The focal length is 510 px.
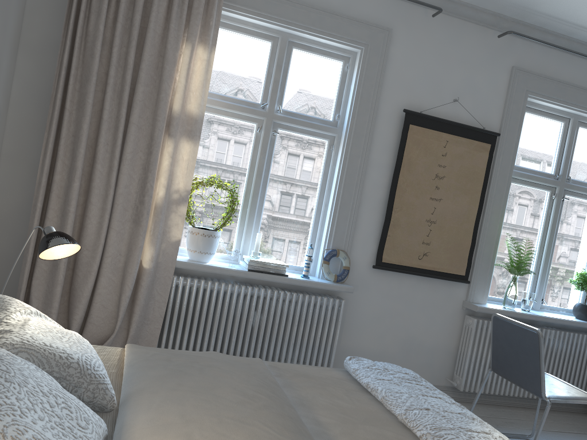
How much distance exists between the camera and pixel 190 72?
297 cm

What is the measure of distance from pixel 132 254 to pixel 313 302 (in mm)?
1201

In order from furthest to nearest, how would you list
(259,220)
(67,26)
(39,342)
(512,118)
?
1. (512,118)
2. (259,220)
3. (67,26)
4. (39,342)

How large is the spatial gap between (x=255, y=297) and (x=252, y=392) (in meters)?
1.74

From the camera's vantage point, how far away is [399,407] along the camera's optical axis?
1.69 m

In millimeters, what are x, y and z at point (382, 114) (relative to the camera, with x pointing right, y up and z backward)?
(622, 799, -3547)

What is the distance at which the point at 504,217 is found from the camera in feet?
13.0

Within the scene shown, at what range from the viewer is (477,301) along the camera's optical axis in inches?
151

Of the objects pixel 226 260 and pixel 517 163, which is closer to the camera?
pixel 226 260

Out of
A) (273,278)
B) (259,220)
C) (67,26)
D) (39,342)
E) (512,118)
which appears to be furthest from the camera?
(512,118)

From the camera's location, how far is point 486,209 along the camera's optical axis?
3.79 m

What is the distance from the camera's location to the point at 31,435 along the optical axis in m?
0.90

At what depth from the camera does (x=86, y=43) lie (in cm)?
284

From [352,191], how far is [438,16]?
4.57ft

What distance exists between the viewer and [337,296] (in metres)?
3.54

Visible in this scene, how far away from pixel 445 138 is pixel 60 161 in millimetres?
2530

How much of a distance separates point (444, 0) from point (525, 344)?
7.66 feet

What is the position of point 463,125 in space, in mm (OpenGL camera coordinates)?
(1222, 745, -3654)

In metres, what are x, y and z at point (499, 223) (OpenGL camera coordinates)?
(1.55, 0.04, -3.83)

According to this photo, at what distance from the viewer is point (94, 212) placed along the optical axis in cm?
288

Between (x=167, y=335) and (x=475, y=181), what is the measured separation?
243 centimetres

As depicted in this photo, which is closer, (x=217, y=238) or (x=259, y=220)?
(x=217, y=238)

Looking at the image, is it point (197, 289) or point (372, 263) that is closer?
point (197, 289)
